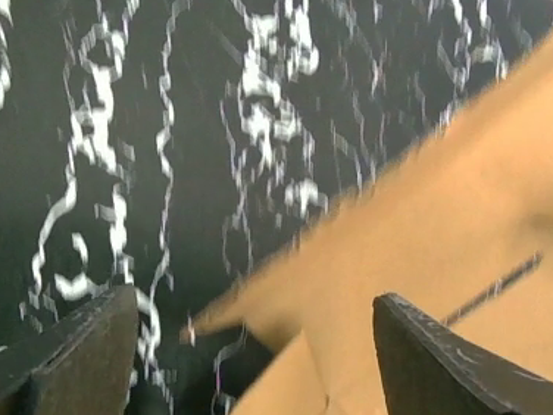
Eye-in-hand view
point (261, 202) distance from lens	34 cm
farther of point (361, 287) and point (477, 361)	point (361, 287)
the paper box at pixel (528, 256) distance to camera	26 cm
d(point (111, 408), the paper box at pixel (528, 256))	20 cm
